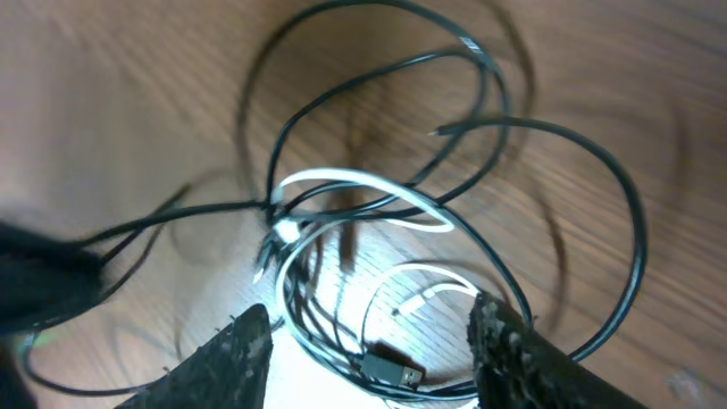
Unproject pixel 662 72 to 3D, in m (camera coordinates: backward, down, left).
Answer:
(-0.193, -0.069, -0.160)

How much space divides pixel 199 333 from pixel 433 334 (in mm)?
205

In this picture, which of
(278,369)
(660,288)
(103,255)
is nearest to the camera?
(660,288)

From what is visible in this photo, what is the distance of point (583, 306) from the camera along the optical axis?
20.8 cm

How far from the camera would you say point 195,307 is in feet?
1.049

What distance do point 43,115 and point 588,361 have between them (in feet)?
1.802

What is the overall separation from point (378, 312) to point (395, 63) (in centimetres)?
17.1

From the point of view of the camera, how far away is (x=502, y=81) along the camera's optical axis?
22.3 cm

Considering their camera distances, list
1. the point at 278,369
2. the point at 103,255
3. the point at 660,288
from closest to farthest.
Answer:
the point at 660,288
the point at 278,369
the point at 103,255

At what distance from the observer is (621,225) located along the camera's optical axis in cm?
20.1

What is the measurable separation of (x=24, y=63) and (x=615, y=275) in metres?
0.597

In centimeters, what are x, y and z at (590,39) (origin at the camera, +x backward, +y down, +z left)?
(-20.6, -9.2, -13.0)

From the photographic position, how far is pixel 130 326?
0.352m

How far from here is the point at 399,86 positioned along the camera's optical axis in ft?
0.814

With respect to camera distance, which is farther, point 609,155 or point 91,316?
point 91,316

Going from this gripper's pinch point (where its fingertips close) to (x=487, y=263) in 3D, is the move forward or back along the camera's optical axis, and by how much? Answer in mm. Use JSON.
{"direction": "forward", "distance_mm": 133}

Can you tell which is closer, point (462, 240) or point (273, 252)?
point (462, 240)

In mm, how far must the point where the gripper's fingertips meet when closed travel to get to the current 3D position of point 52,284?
134

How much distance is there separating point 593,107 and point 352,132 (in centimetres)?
14.7

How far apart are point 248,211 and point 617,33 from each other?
10.63 inches

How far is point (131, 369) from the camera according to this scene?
0.352 m

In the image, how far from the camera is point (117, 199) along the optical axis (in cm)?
35.7

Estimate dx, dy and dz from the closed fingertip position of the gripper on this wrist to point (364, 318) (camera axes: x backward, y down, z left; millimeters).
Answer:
(-164, 46, -3)

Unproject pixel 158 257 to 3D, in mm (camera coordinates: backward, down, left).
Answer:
(-336, 50, 185)

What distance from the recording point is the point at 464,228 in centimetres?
23.3

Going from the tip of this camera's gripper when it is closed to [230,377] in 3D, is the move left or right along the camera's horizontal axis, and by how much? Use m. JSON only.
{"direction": "left", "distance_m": 0.025}

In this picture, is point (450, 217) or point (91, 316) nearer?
point (450, 217)
